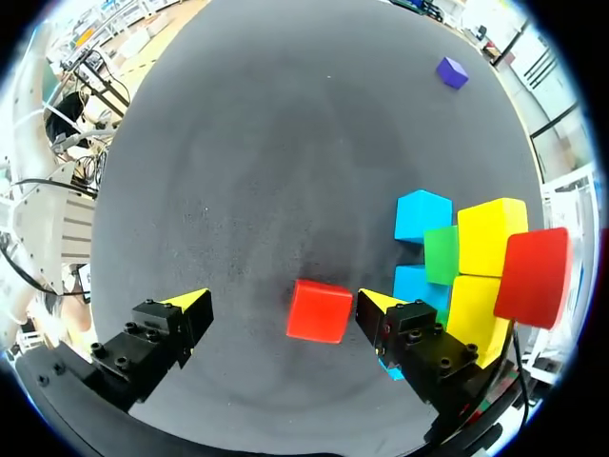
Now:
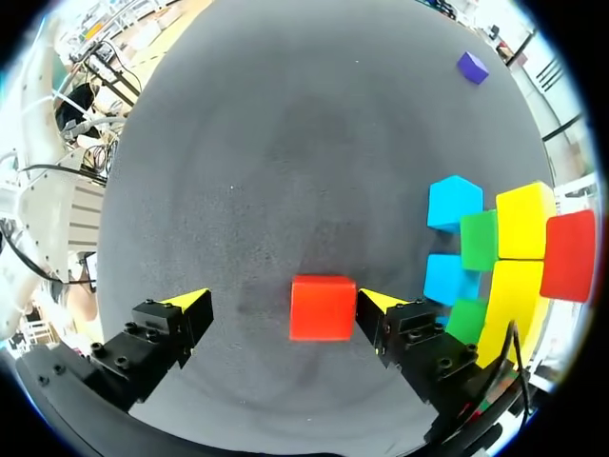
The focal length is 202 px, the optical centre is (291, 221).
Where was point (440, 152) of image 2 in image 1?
[410, 164]
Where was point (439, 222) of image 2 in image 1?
[405, 235]
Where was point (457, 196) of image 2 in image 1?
[421, 211]
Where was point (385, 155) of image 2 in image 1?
[351, 172]
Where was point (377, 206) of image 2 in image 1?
[341, 222]
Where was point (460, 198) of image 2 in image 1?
[424, 212]
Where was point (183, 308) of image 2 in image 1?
on the gripper
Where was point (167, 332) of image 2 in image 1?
on the gripper
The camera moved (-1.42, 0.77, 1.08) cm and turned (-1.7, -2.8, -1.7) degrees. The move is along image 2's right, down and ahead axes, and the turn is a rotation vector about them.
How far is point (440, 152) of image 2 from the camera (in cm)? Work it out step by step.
Same point in image 1: (410, 164)
Lens distortion: too large to triangulate
Depth ~ 12.0 cm
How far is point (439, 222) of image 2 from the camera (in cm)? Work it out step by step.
Same point in image 1: (405, 235)
Lens distortion: too large to triangulate
Depth ~ 10.2 cm
